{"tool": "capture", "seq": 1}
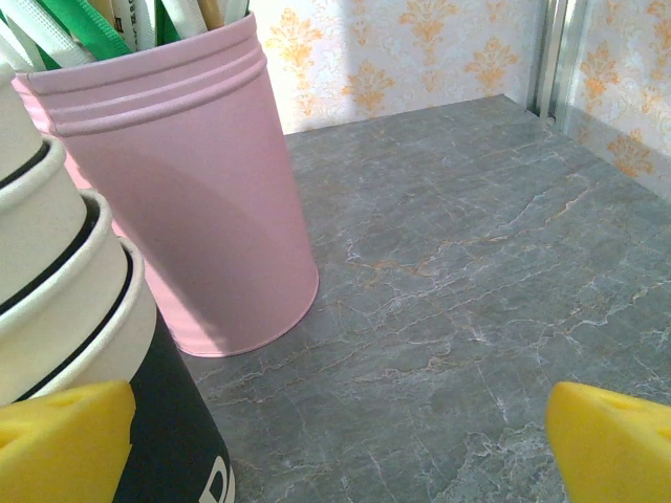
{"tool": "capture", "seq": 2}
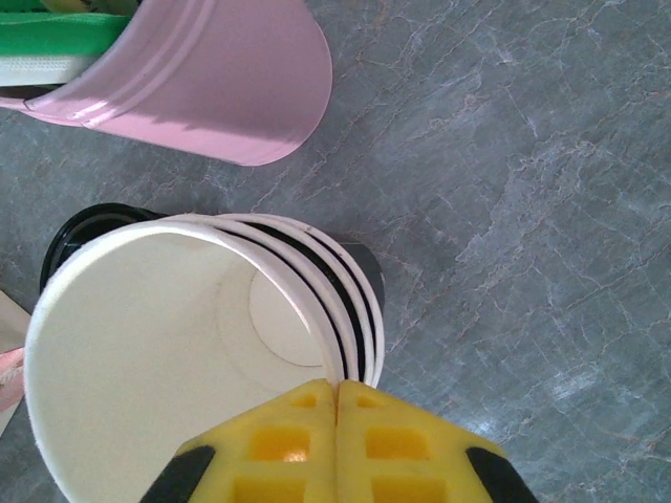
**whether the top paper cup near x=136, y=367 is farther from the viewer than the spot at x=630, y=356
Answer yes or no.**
No

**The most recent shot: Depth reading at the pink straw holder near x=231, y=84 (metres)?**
Somewhere near 0.147m.

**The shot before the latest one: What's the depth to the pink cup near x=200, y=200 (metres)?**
Looks like 0.174m.

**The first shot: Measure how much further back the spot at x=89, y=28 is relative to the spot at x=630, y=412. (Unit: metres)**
Depth difference is 0.057m.

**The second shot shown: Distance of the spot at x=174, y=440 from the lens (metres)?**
0.143m, roughly.

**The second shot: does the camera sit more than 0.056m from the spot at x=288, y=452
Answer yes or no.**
Yes

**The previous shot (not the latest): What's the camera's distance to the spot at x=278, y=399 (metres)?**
Depth: 0.204m.

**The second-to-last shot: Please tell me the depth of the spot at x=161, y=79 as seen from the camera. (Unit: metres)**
Roughly 0.145m.

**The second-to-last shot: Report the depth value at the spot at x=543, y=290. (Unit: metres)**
Roughly 0.235m.

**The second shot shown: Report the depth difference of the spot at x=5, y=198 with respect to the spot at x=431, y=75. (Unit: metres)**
0.061m farther.

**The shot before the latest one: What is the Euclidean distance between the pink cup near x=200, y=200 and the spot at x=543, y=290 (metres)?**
approx 0.192m

